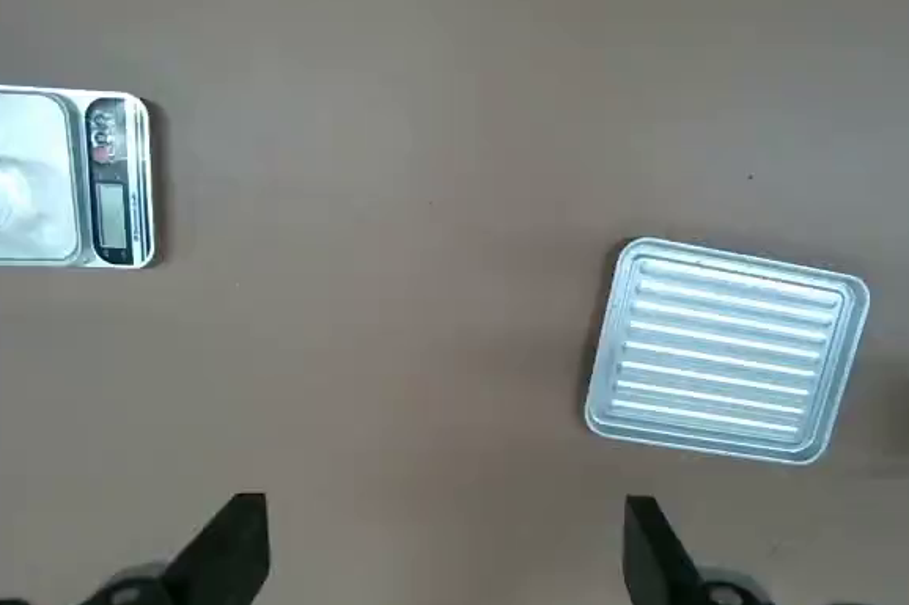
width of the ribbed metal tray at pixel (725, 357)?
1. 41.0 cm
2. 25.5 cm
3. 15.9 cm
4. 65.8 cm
2. 25.5 cm
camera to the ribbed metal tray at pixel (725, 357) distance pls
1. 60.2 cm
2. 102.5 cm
1. 60.2 cm
